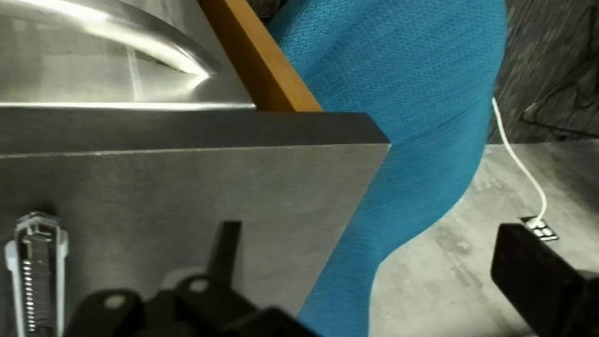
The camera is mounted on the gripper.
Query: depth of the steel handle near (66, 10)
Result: Roughly 266 mm.
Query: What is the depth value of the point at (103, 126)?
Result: Roughly 257 mm.
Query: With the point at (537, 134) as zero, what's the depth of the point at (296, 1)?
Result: Roughly -1484 mm.
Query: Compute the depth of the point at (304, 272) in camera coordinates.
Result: Roughly 425 mm.
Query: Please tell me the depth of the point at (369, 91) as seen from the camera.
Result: Roughly 943 mm.
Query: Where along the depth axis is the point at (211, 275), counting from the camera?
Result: Roughly 120 mm.
